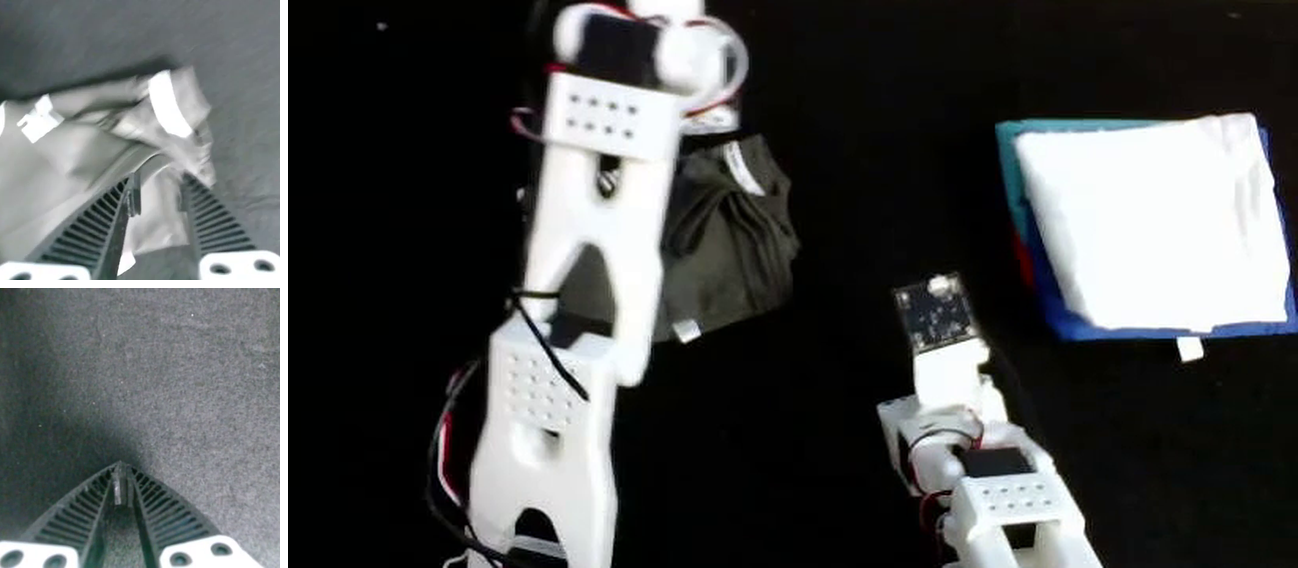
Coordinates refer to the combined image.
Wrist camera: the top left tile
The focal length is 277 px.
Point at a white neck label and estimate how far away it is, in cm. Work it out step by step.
Pixel: (169, 104)
Opposite edges: (154, 112), (177, 103)
Size in the image = sqrt((177 - 154)**2 + (112 - 103)**2) = 25 px
Actual size ~ 1.9 cm
Depth = focal length * actual size / size in the image = 277 * 1.9 / 25 = 21.1 cm
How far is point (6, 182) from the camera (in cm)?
22.0
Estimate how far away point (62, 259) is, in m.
0.079
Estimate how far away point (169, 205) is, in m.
0.219
